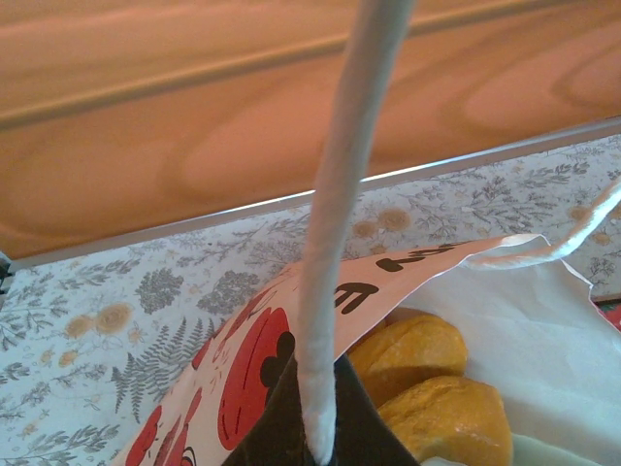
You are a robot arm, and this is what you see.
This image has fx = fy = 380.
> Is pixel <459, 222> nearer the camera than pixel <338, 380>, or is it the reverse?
pixel <338, 380>
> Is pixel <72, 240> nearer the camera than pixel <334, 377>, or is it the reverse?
pixel <334, 377>
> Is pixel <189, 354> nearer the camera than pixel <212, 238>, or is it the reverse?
pixel <189, 354>
